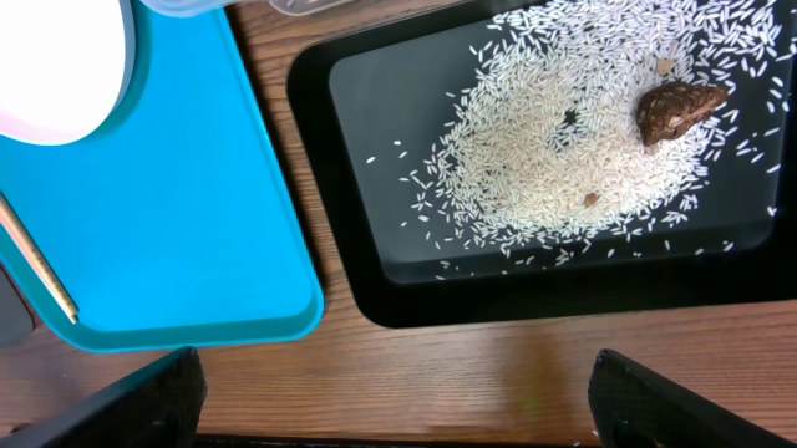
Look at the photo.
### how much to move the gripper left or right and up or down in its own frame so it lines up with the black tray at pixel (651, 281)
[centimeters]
16.3 cm to the right and 7.0 cm down

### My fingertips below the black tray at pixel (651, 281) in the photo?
yes

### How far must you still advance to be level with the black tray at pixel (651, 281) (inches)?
5.8 in

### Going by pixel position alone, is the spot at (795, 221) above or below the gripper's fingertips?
above

